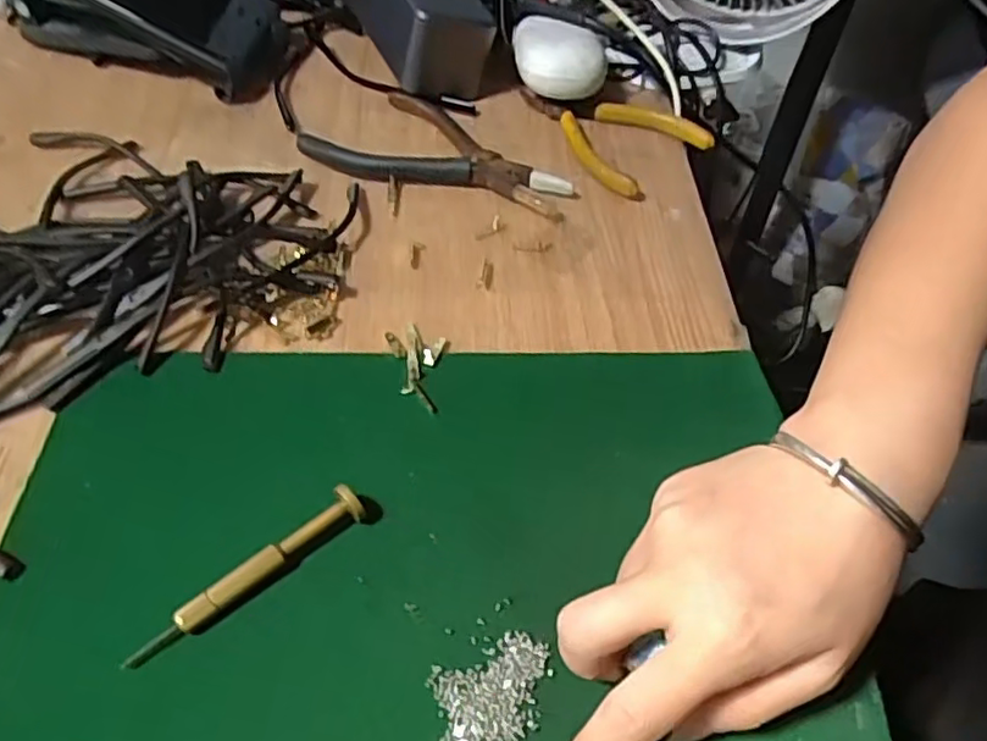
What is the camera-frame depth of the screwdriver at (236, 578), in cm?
26.2
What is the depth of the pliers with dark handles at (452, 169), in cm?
42.2
